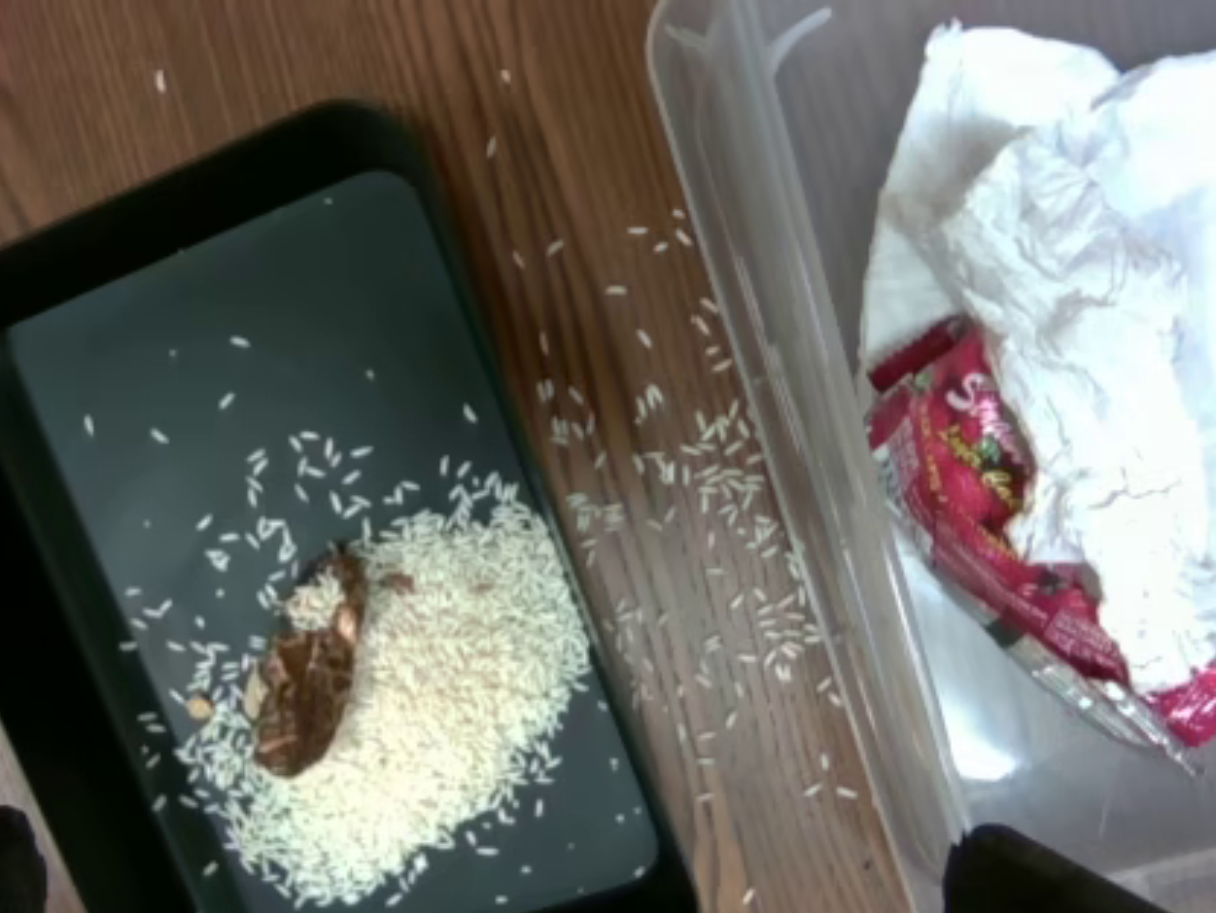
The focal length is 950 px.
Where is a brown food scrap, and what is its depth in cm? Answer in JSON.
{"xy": [310, 654], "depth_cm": 29.6}
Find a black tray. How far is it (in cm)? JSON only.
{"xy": [284, 249], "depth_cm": 29.6}
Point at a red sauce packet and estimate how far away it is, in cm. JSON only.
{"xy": [952, 453], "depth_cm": 26.3}
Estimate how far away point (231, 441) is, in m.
0.309
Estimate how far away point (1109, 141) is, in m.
0.246
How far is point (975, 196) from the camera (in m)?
0.233
